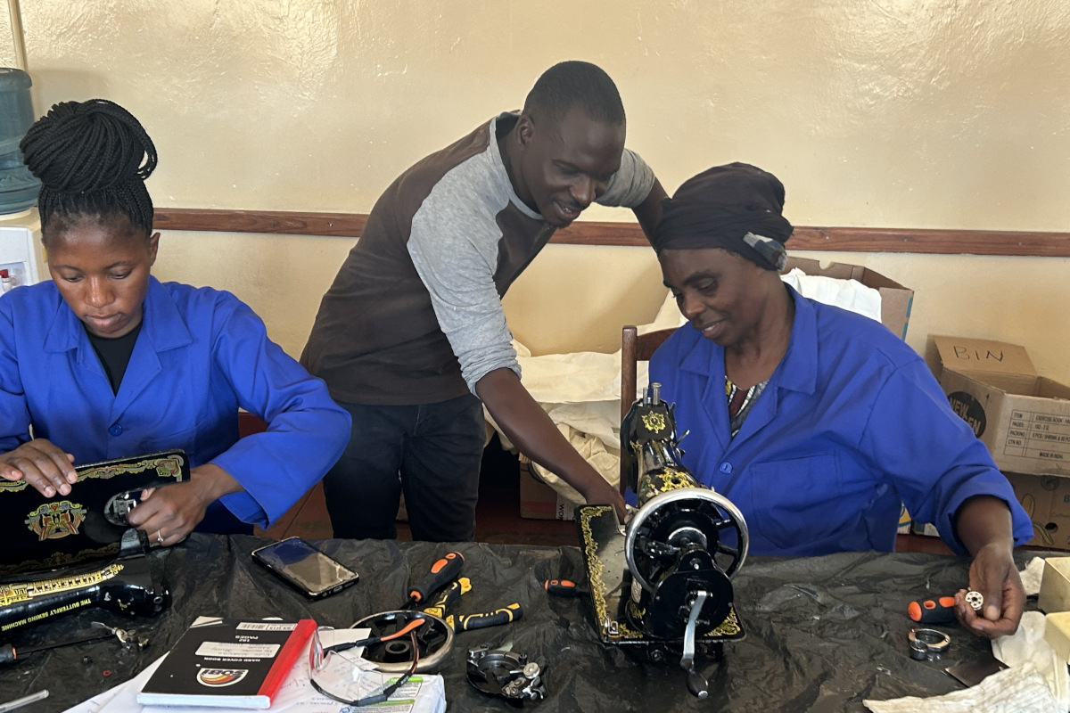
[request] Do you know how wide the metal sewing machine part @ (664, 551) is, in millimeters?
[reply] About 204 millimeters.
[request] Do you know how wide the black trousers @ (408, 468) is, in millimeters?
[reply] About 332 millimeters.
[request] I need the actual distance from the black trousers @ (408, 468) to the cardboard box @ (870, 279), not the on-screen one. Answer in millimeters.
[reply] About 1324 millimeters.
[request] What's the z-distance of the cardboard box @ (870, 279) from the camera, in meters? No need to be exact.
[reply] About 3.01 meters.
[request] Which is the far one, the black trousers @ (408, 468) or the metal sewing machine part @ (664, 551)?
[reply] The black trousers.
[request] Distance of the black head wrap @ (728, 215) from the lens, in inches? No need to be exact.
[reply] About 74 inches.
